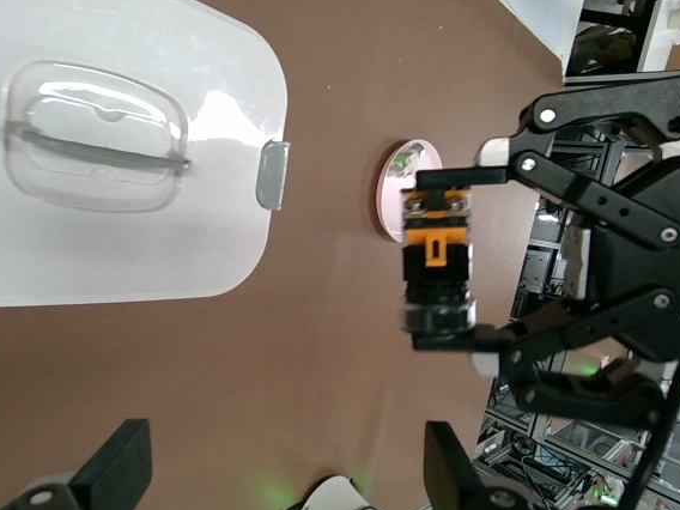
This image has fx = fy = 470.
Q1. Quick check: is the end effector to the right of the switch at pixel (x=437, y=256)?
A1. No

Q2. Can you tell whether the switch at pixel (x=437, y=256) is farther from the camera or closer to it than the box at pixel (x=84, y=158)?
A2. closer

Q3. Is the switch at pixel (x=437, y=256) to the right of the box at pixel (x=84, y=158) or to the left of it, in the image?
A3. right

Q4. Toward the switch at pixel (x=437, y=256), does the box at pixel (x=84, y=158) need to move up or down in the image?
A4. down

